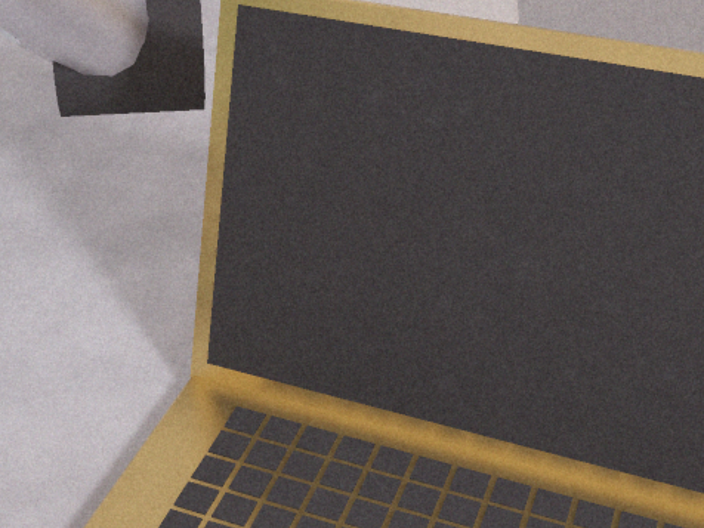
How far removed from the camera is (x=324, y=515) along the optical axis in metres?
0.536

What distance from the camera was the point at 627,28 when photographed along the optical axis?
2.585 meters

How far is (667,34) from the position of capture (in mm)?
2565

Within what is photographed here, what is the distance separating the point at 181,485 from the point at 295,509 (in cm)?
5.5

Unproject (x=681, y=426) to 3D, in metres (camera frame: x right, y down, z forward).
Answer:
(0.146, 0.073, 0.543)

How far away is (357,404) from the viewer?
1.936 feet

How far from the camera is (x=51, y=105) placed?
883mm

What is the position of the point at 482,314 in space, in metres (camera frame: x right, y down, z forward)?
(0.060, 0.023, 0.555)

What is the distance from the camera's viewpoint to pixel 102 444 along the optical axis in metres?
0.585

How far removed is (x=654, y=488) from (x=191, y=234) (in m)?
0.329

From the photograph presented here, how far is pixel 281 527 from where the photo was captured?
52.9 centimetres

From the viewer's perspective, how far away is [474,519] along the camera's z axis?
53.9cm
